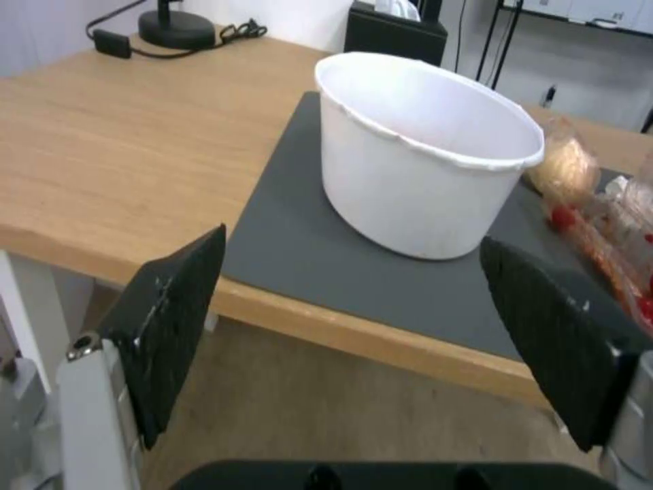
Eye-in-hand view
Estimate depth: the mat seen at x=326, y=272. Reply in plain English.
The distance from the camera to the mat seen at x=326, y=272 comes out to 294 mm.

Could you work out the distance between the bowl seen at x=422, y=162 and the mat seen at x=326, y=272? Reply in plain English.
The segment joining the bowl seen at x=422, y=162 and the mat seen at x=326, y=272 has a length of 106 mm.

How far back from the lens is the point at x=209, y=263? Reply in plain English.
In camera coordinates, the point at x=209, y=263 has a depth of 112 mm.

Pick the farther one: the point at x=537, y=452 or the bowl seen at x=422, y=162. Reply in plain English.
Between the point at x=537, y=452 and the bowl seen at x=422, y=162, the greater distance from the camera belongs to the point at x=537, y=452.

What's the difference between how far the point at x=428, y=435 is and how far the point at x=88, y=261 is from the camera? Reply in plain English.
The point at x=428, y=435 is more remote from the camera than the point at x=88, y=261 by 768 mm.

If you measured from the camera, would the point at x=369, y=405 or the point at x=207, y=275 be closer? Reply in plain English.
Of the point at x=207, y=275 and the point at x=369, y=405, the one nearer the lens is the point at x=207, y=275.

